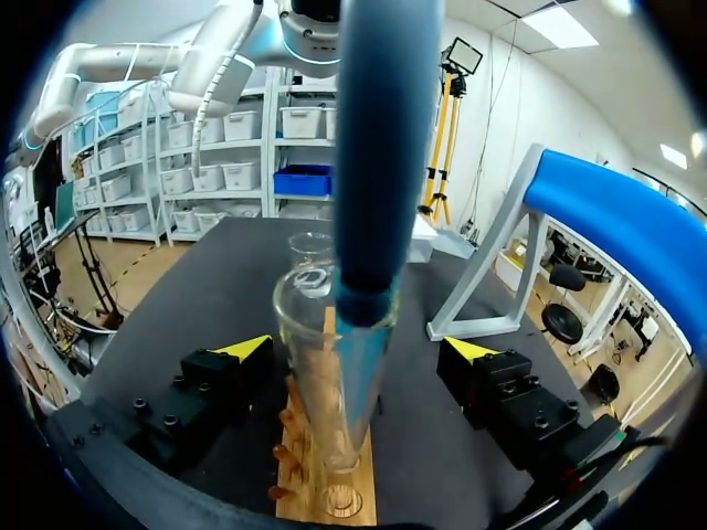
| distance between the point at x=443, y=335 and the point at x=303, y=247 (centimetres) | 23.5 |
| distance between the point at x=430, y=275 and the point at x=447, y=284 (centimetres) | 4.0 |
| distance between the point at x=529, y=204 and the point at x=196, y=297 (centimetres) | 46.8 |
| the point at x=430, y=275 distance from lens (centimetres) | 43.3 |
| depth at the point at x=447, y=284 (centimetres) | 41.1 |
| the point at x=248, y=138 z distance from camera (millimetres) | 1492 |
